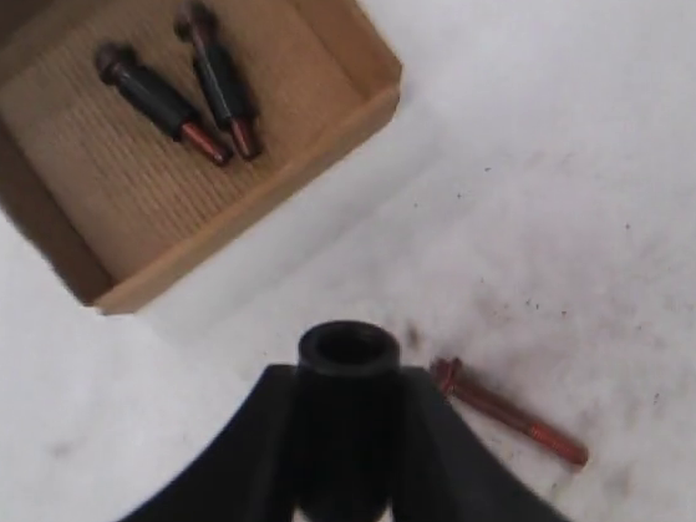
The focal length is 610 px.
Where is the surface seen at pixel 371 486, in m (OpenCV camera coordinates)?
(0.004, 0.039, 0.109)

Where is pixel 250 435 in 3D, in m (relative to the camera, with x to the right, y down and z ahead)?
(-0.014, 0.025, 0.088)

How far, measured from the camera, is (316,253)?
287mm

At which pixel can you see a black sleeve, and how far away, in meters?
(348, 379), 0.098 meters

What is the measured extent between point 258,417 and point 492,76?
24.5 centimetres

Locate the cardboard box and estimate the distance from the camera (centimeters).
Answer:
(253, 199), 25.0 centimeters

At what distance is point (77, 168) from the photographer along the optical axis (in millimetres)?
290

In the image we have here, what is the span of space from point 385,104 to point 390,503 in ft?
0.592

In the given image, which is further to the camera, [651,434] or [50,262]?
[651,434]

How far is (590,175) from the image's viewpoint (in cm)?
29.0

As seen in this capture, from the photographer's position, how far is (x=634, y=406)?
10.98 inches

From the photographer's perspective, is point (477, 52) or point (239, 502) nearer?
point (239, 502)

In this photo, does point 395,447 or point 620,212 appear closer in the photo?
point 395,447

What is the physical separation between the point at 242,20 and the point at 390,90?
9.5cm

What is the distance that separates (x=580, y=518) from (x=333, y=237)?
0.162m

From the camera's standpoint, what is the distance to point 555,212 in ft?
0.947

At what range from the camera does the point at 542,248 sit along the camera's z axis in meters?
0.287

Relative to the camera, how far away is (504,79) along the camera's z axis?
0.295 metres

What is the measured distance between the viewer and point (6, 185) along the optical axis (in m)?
0.263
